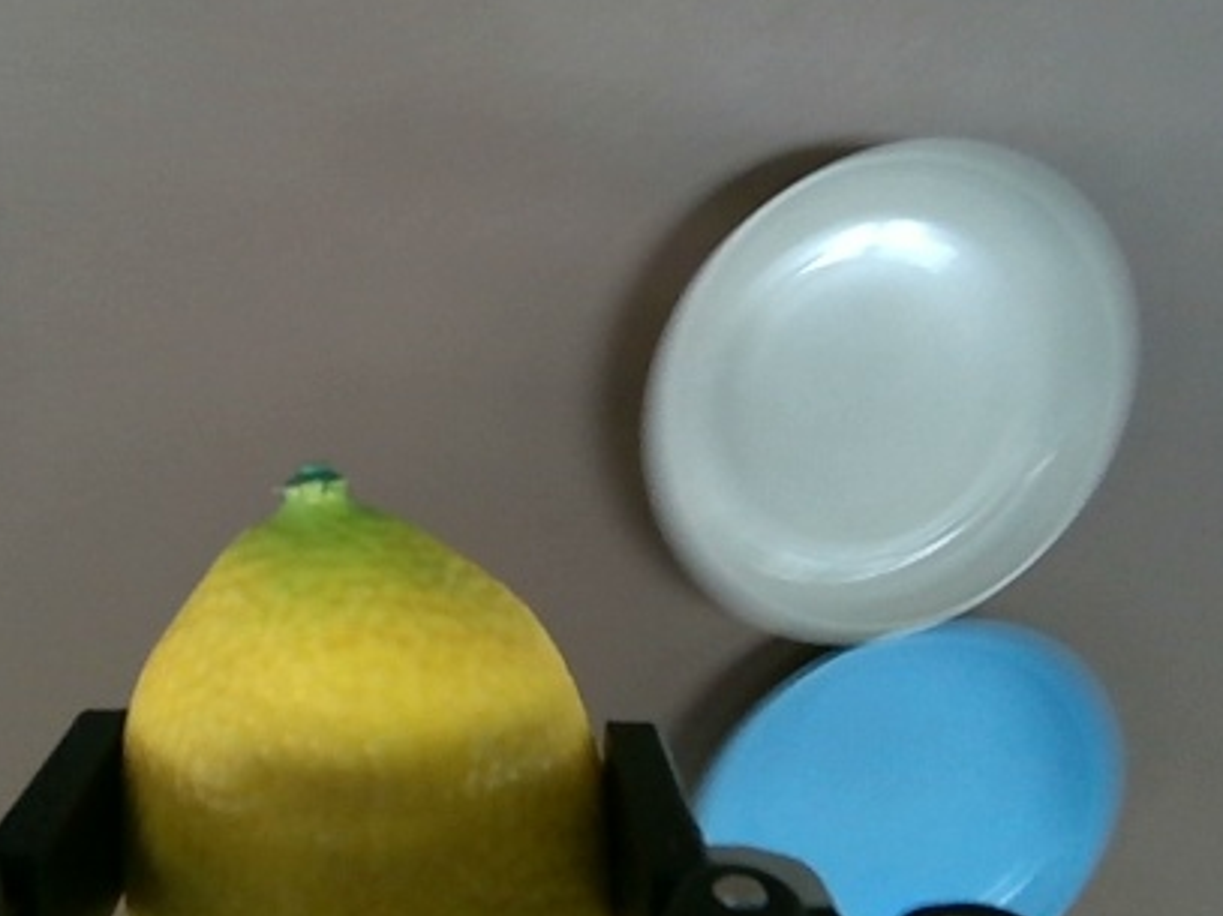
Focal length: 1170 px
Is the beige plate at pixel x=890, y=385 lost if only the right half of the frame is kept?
No

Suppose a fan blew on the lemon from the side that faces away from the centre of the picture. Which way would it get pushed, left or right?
Right

